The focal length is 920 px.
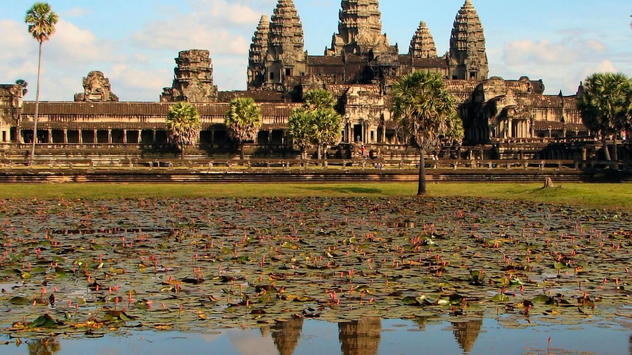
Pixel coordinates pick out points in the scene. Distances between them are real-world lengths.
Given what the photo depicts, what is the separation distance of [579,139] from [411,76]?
3962 cm

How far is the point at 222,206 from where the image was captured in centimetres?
3499

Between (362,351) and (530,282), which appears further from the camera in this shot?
(530,282)

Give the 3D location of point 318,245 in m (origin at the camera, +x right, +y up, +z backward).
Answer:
(0.06, -1.60, -21.85)

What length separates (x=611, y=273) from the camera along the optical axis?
17.4 meters

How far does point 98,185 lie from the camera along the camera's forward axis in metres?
47.2

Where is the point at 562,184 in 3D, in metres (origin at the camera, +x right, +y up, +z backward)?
(12.72, -0.35, -47.54)

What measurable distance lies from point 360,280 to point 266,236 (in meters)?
7.53

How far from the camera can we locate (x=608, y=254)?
795 inches

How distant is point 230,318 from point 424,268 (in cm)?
579

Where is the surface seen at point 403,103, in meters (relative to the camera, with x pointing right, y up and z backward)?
(4.12, 3.50, -43.59)

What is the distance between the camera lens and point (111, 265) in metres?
18.3

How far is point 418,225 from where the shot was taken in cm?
2731

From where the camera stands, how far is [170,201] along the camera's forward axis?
37589 mm

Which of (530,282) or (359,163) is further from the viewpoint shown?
(359,163)

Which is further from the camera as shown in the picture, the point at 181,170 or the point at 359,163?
the point at 359,163

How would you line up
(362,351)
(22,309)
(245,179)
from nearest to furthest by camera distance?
(362,351) → (22,309) → (245,179)

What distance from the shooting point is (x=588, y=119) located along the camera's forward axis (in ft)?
217

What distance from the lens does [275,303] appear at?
14339 millimetres

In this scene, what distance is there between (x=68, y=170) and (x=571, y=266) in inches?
1499

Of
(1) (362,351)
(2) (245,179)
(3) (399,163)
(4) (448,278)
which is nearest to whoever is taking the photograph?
(1) (362,351)

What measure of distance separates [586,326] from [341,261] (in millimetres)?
6999

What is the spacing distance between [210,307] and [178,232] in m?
10.9
